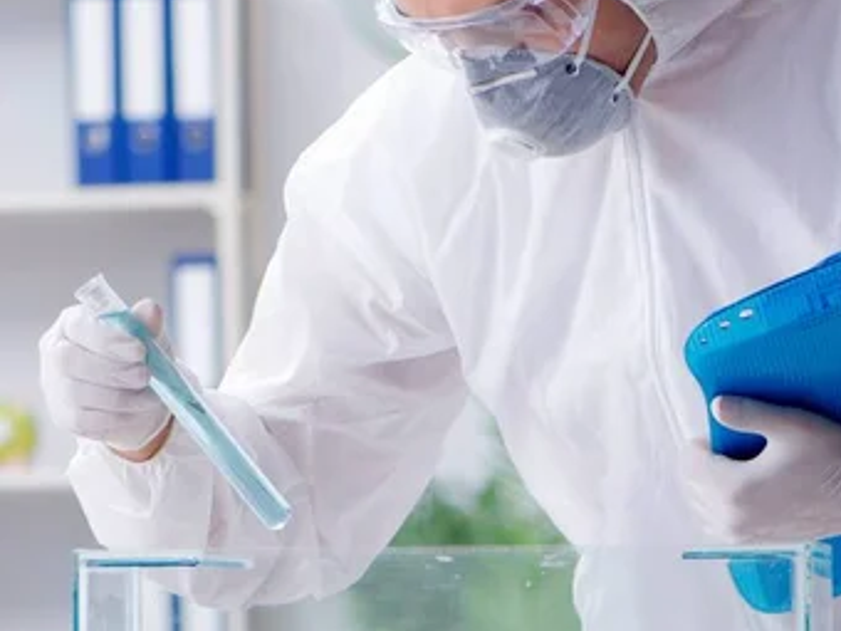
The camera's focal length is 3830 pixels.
- sensor-to-pixel (748, 268) distance: 225cm
- the white face mask @ (552, 100)–pixel (748, 268) distance: 15cm
- viewer distance to the white face mask @ (552, 100): 222cm
- pixel (577, 40)–pixel (305, 233) distance: 26cm
- pixel (577, 40) depth value: 223cm
